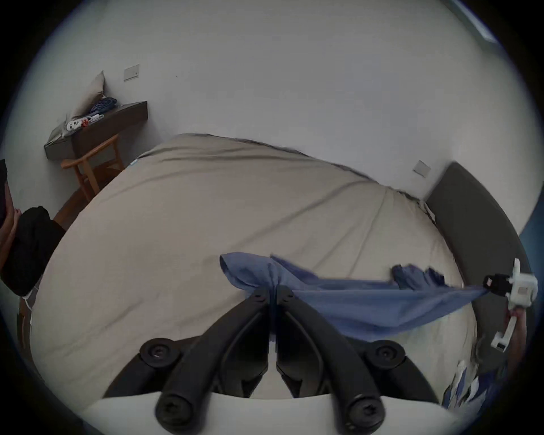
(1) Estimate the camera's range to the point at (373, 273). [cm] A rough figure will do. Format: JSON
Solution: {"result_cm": 41}
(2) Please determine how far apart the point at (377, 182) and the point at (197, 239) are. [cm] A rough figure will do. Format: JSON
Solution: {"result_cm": 113}
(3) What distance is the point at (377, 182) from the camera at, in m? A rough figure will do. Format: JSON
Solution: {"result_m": 0.96}
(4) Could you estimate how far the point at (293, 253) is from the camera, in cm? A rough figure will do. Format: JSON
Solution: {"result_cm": 41}
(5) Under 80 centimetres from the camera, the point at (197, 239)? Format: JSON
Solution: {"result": true}
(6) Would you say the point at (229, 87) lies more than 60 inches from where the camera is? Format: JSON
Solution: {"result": false}
